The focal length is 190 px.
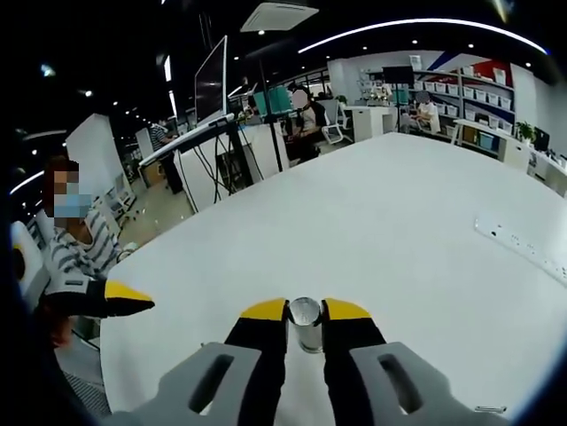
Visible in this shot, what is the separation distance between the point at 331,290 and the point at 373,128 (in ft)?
10.606

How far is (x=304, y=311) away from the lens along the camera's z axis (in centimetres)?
9.9

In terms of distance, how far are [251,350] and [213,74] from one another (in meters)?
0.590

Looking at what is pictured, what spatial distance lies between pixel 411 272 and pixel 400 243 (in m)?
0.046

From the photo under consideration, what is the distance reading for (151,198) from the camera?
310.3 centimetres

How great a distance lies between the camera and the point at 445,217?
221 millimetres

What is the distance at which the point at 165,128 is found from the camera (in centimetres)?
220.5

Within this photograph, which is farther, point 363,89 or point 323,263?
point 363,89

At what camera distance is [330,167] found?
45.3 cm

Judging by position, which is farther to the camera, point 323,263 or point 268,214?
point 268,214

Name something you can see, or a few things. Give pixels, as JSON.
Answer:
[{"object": "white power strip", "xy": [523, 246]}]

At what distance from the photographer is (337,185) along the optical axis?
363mm

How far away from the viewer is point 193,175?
1.597m

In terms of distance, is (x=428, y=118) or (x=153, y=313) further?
(x=428, y=118)

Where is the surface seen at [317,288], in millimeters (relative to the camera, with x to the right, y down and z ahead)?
(23, 73, 180)

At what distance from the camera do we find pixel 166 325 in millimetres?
153

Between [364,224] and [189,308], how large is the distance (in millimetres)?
251

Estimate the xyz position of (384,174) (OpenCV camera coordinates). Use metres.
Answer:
(0.195, -0.093, 0.373)
